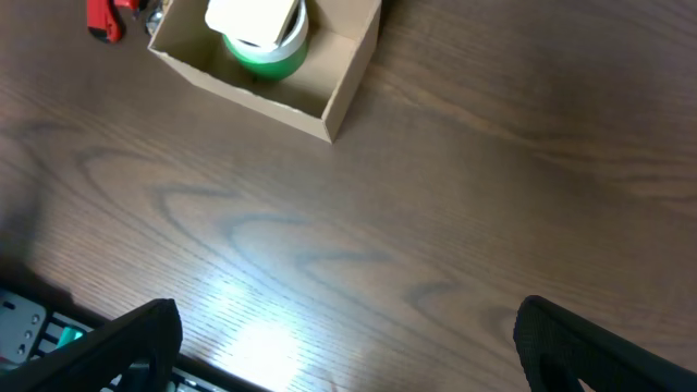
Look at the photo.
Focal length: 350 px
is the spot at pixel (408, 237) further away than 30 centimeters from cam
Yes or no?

Yes

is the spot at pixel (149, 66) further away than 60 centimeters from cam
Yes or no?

No

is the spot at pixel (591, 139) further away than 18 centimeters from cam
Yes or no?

Yes

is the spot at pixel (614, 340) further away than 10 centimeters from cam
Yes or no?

No

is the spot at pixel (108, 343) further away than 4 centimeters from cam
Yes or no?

Yes

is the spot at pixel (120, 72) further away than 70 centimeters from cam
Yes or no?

No

